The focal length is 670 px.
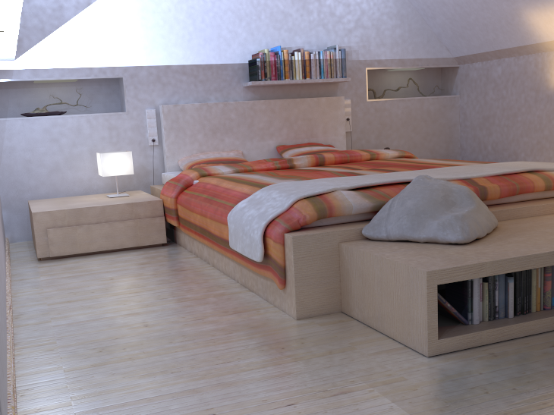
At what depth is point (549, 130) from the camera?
18.2 ft

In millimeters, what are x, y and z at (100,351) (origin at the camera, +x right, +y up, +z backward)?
(-674, -550, -2543)

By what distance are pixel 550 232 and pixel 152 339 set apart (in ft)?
5.56

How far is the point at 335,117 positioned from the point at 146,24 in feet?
5.85

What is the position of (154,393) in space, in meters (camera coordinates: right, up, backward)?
(-0.39, -0.59, -2.11)

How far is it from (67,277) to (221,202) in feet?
3.37

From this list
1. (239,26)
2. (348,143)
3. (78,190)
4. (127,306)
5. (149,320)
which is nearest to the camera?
(149,320)

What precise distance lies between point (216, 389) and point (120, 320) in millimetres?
967

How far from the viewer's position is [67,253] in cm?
445

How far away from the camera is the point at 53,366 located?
241cm

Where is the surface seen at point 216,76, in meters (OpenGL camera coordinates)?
(-0.51, 1.10, -5.69)

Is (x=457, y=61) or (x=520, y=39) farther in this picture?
(x=457, y=61)

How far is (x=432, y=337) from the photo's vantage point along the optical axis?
2292mm

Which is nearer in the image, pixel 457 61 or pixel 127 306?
pixel 127 306

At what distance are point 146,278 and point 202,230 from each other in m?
0.45

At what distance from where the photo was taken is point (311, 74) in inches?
228

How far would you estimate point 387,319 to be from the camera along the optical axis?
253 centimetres

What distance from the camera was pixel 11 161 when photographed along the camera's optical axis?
5150 mm

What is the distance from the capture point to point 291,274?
281 cm

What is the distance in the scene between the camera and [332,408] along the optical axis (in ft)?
6.35

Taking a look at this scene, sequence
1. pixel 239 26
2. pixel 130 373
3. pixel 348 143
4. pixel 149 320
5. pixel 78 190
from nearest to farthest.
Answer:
pixel 130 373
pixel 149 320
pixel 78 190
pixel 239 26
pixel 348 143

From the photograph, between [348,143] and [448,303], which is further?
[348,143]

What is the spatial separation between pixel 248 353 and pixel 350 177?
1.36 meters
